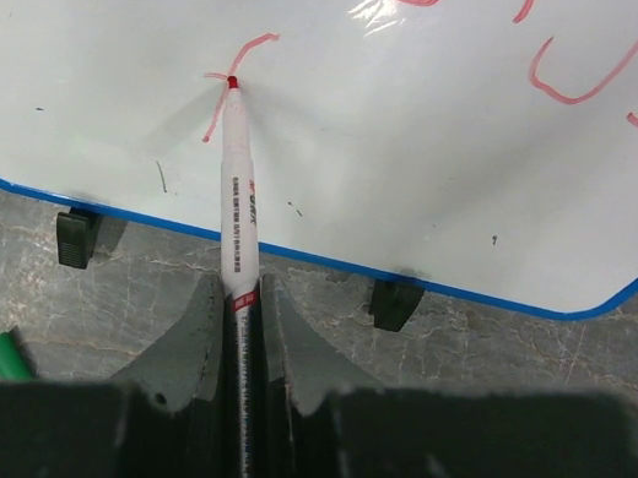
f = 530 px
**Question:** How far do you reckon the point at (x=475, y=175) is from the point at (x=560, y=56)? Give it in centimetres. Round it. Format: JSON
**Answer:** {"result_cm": 5}

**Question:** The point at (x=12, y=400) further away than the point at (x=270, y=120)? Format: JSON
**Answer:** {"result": false}

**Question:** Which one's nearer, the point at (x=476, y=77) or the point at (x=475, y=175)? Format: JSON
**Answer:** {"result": "point at (x=476, y=77)"}

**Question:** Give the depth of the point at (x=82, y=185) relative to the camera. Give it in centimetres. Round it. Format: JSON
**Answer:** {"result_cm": 22}

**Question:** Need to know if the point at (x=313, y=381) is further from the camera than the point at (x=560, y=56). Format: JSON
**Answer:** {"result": false}

